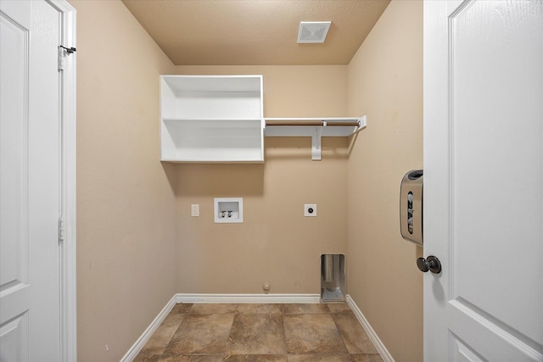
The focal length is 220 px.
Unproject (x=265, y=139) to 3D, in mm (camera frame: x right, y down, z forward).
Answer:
(-68, -444, 2357)

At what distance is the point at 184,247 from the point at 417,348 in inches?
83.2

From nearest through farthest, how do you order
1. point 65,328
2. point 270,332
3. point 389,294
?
1. point 65,328
2. point 389,294
3. point 270,332

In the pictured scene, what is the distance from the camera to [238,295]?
237 centimetres

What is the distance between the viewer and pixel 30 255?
3.05 ft

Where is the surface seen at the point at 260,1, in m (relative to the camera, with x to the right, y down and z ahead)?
(-0.08, -1.23, 1.51)

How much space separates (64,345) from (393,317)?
6.12ft

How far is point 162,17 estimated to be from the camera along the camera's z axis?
1.66m

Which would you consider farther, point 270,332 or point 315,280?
point 315,280

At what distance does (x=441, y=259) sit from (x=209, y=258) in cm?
212

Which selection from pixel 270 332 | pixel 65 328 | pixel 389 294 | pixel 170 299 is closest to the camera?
pixel 65 328

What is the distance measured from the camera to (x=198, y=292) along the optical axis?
7.81 ft

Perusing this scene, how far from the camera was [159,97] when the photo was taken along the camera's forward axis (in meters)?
2.05

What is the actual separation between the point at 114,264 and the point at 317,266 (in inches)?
72.3

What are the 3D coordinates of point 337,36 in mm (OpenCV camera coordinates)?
(561, -1231, 1885)

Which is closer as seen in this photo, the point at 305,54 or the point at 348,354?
the point at 348,354

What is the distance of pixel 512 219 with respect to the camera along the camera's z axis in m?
0.59

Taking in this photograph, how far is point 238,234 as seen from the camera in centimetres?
239

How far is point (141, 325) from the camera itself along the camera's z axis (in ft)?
5.67

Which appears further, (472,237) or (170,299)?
(170,299)

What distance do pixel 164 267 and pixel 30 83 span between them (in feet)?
5.68

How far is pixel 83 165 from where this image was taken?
3.93 ft

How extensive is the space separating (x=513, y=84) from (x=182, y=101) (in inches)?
94.4
